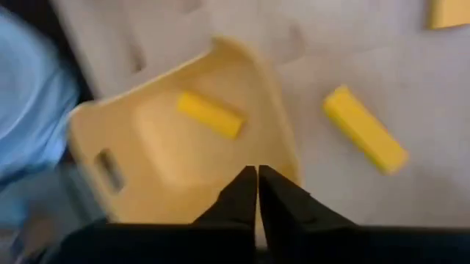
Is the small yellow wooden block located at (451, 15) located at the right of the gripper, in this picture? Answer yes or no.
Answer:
yes
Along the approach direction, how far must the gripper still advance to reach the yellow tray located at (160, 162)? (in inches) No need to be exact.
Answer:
around 7 inches
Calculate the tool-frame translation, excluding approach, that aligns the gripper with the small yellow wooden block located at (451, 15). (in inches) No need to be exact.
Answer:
right: 5 inches, up: 3 inches
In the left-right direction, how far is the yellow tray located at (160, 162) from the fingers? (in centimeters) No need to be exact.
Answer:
left: 11 centimeters
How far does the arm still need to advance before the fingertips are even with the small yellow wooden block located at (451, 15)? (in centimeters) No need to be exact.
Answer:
around 8 centimeters
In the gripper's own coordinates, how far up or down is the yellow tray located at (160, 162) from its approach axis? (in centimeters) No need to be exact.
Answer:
down: 8 centimeters
